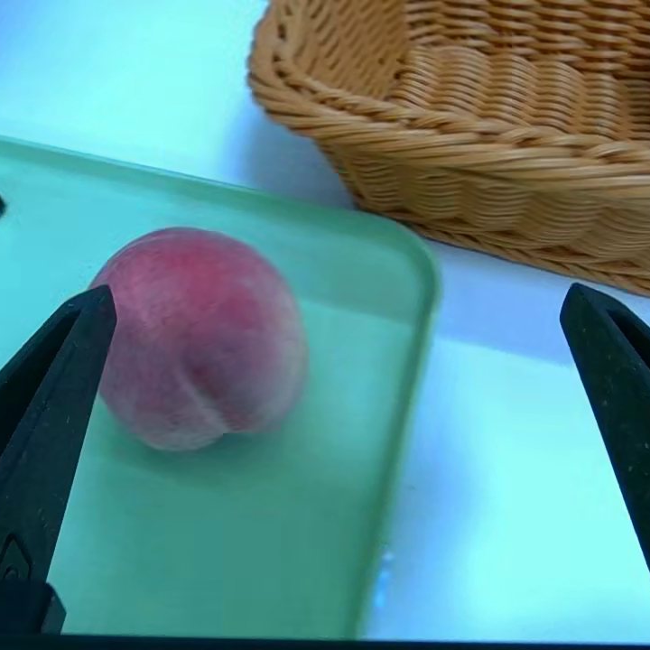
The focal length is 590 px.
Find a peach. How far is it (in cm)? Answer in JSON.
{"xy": [206, 366], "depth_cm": 16.3}
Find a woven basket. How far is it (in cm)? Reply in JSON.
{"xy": [583, 172], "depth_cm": 16.5}
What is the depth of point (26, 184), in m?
0.291
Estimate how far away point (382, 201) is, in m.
0.240
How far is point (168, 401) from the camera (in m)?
0.167
